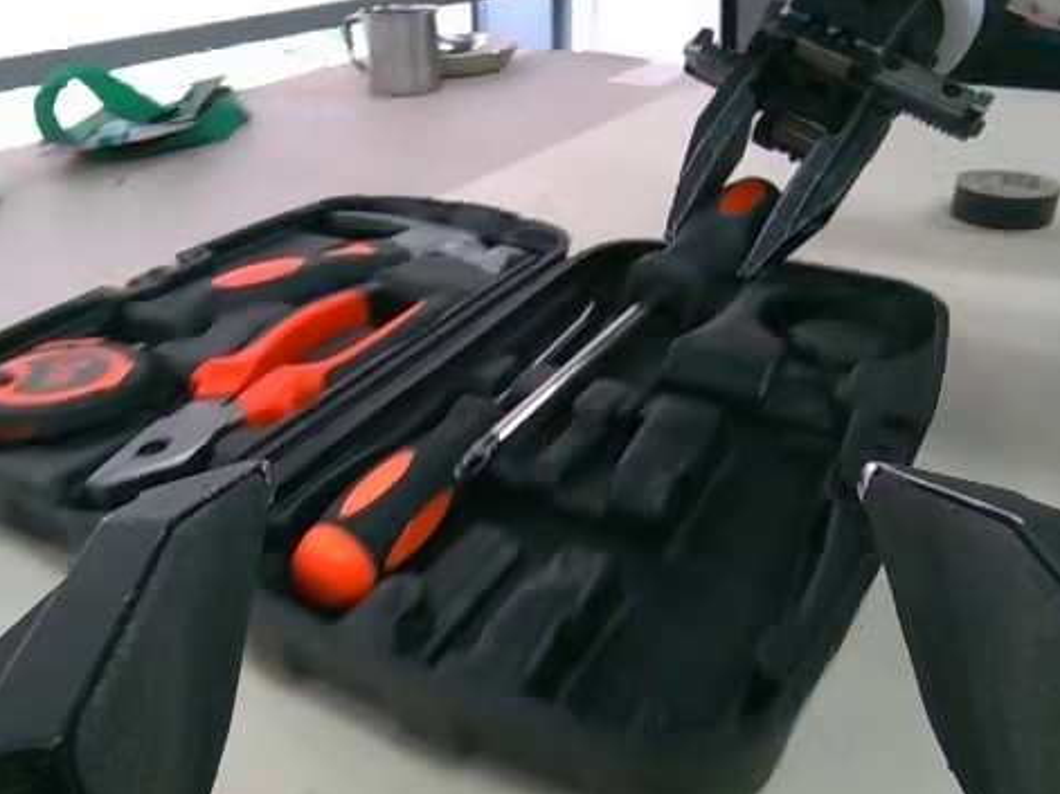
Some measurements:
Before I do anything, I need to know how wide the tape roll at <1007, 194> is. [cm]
Around 4.9 cm across.
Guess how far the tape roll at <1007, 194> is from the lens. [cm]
Approximately 44.4 cm.
